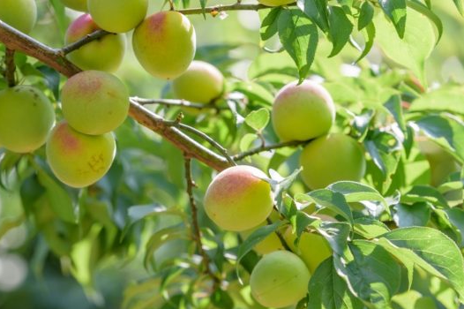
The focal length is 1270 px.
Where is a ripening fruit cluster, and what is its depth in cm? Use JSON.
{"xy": [316, 127], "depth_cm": 83.6}
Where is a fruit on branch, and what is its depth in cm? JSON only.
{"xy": [239, 199], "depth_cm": 72.5}
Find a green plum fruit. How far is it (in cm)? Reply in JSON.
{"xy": [79, 155], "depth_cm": 77.5}
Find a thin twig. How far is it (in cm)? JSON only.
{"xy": [196, 221], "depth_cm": 87.4}
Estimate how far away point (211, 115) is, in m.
0.96
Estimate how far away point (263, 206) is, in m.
0.73
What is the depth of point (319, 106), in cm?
83.4
